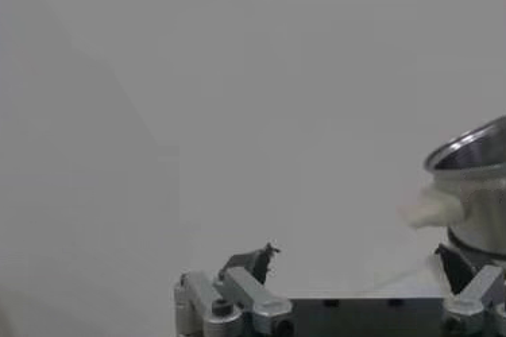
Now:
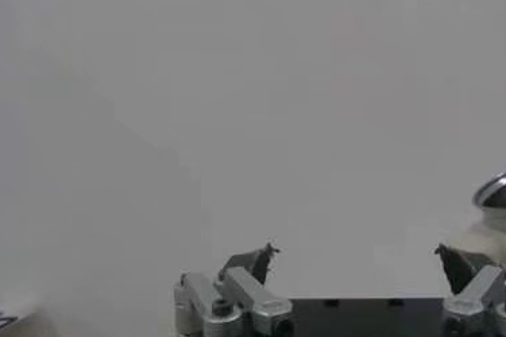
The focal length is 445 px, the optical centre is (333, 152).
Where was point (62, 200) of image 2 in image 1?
[1, 170]
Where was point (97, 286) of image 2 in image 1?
[44, 260]
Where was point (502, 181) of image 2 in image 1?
[454, 146]
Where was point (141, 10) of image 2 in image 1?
out of view
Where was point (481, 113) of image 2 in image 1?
[437, 80]
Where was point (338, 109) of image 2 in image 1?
[294, 75]
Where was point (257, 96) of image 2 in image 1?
[209, 60]
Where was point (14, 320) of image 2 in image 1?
out of view
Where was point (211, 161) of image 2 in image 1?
[162, 128]
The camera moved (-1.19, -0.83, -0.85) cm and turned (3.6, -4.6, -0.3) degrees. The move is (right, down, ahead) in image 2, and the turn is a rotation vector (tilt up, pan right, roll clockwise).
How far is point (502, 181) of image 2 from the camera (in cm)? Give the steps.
In image 1: (454, 146)
Lens distortion: small
With the camera's turn undone = (454, 146) rotated by (-3.6, 4.6, 0.3) degrees = (493, 175)
Parallax in x = 493 - 502 = -9 px, too small to triangulate
Depth by eye: about 47.0 cm
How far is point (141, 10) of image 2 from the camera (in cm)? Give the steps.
In image 1: out of view, so can't triangulate
Depth by eye: about 68.4 cm
